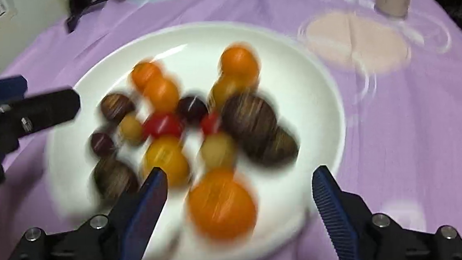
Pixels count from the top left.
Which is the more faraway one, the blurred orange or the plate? the plate
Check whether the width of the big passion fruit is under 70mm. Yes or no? yes
